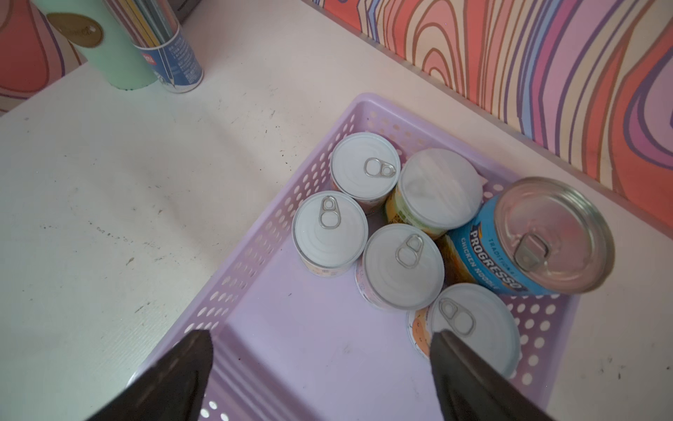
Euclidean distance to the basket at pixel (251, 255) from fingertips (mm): 155
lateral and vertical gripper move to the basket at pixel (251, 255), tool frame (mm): left: 75, down: 52
